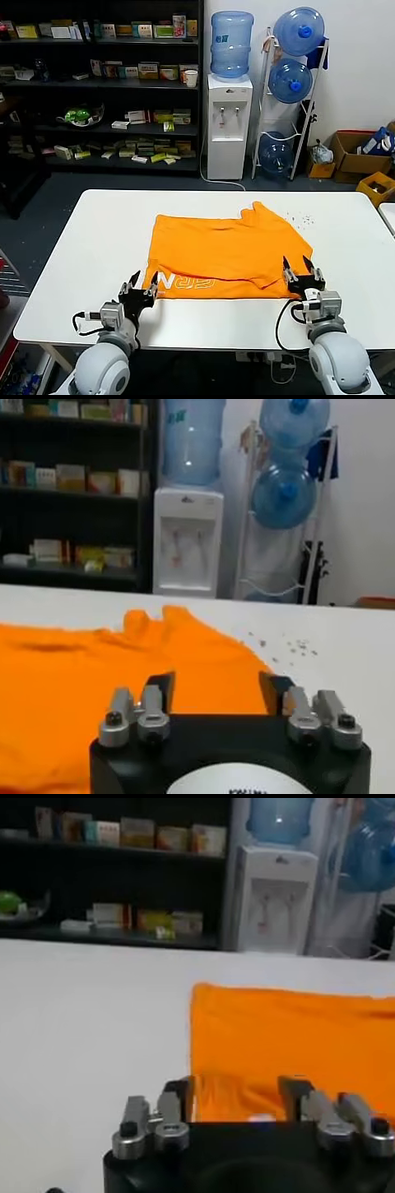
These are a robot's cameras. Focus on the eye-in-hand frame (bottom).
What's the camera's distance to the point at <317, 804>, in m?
1.69 metres.
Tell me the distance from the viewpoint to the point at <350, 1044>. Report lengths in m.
0.40 metres.
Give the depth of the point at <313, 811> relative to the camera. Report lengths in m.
1.71 metres.
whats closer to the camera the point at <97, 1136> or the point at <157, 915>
The point at <97, 1136>.
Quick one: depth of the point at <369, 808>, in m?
1.49 metres.
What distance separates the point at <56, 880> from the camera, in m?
1.87 metres.
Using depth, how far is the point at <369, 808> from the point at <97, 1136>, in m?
1.68 metres.
